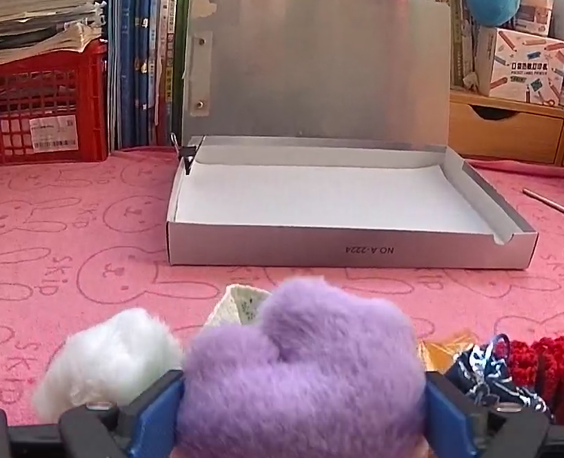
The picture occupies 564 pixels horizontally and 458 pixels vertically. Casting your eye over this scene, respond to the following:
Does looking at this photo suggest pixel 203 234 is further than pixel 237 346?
Yes

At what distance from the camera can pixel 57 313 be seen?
1.051 ft

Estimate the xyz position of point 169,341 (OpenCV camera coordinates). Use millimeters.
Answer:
(-45, 45, 200)

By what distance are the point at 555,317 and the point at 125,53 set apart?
0.524 m

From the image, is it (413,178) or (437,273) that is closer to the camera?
(437,273)

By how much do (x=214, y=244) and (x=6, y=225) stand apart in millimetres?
212

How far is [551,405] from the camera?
235mm

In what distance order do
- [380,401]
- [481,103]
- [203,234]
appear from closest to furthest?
[380,401] < [203,234] < [481,103]

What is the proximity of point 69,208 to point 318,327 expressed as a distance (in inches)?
15.50

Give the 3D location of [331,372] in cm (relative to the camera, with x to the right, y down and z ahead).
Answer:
(1.3, 3.8, 13.2)

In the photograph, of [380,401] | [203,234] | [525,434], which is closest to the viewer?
[525,434]

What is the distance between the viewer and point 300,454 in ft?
0.391

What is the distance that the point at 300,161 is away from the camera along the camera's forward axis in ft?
1.912

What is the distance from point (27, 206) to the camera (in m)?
0.465

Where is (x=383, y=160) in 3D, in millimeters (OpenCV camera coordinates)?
(117, -81, 591)

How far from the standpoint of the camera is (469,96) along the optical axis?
642 millimetres

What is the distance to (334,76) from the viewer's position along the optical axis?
1.946ft

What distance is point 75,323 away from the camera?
312 mm

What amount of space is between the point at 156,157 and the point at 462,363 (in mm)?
479

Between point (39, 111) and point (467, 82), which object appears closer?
point (39, 111)

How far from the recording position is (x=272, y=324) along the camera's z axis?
0.479ft

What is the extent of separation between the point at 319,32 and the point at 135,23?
0.711ft

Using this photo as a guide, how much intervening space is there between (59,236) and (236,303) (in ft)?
0.855
